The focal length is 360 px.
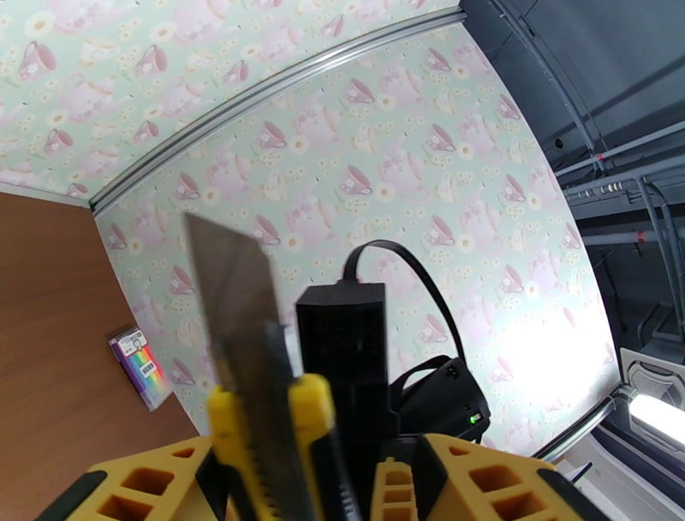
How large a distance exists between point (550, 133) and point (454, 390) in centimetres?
343.1

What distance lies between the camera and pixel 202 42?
443mm

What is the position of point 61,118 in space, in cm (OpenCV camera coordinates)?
(-39.3, -22.6, 38.7)

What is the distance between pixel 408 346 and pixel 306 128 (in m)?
0.472

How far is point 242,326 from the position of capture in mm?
76

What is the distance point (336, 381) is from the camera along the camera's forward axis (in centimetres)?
16.8

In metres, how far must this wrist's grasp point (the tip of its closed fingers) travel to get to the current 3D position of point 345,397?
0.084

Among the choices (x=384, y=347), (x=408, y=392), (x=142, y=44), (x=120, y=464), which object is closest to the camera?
(x=120, y=464)

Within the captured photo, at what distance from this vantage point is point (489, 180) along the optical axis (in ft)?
2.192

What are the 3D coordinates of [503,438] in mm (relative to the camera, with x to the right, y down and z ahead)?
(406, 378, 669)

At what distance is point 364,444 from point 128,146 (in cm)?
66.4

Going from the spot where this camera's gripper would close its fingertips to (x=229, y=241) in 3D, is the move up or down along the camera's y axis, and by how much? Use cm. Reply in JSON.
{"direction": "up", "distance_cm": 5.4}

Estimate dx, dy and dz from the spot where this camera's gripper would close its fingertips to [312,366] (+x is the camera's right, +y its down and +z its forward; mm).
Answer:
(-8, -3, 78)

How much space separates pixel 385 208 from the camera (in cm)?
67.7

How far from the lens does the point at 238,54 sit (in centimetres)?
52.5

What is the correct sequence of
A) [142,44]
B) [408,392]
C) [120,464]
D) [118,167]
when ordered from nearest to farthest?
[120,464] → [408,392] → [142,44] → [118,167]

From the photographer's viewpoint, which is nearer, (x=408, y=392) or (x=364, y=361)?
(x=364, y=361)

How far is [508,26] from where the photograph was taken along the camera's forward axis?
2211 mm

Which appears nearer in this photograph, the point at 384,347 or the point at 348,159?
the point at 384,347

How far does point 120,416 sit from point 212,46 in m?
0.587

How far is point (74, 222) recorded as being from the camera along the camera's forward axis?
548mm

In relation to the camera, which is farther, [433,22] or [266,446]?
[433,22]

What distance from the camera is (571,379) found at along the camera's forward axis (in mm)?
660

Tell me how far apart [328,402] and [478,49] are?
878 millimetres

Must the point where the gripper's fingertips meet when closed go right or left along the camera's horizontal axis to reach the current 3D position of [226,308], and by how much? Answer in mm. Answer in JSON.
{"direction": "left", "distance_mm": 23}

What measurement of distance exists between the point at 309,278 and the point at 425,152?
338mm

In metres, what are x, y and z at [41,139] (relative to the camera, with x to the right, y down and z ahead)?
(-0.437, -0.202, 0.390)
